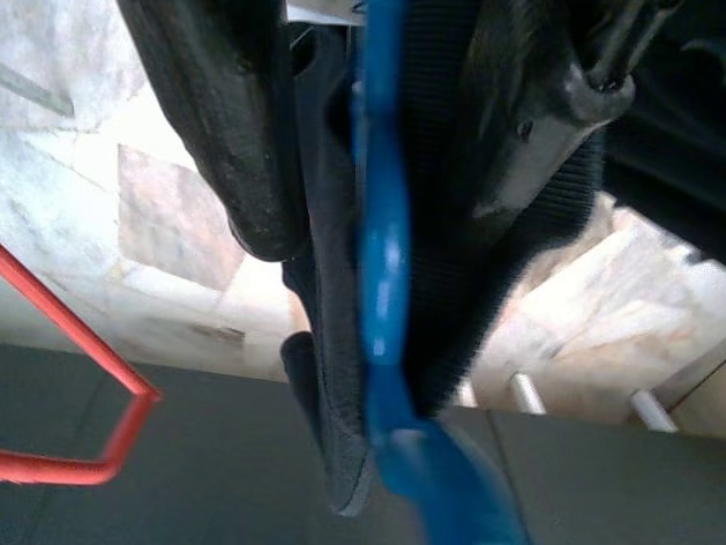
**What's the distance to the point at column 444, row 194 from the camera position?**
82mm

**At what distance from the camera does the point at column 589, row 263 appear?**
1066mm

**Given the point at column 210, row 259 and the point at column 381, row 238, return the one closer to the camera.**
The point at column 381, row 238

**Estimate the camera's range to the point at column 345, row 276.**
85mm

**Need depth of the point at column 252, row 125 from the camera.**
61mm

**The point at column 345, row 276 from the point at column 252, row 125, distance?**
33mm

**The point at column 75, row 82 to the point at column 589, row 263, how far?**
1112mm

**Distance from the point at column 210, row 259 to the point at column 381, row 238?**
1011mm

